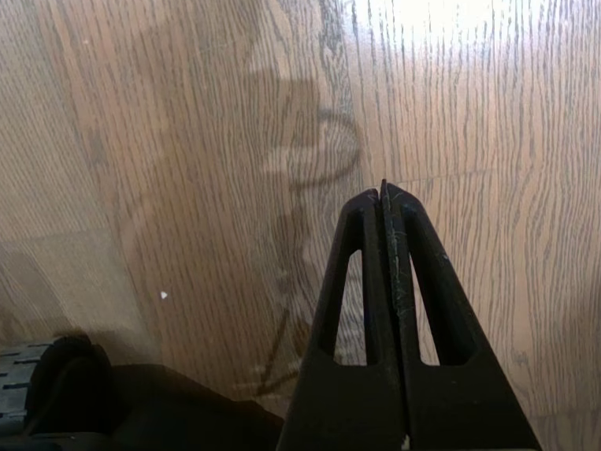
I wonder if the surface at 209,434 is further away from the camera than the surface at 429,20. (yes/no)
Yes
How far is the surface at 295,91 from me, looking through this camera (inches)?
I'd say 17.6 inches.
The surface at 489,131 closer than 12 inches to the lens? (yes/no)
No
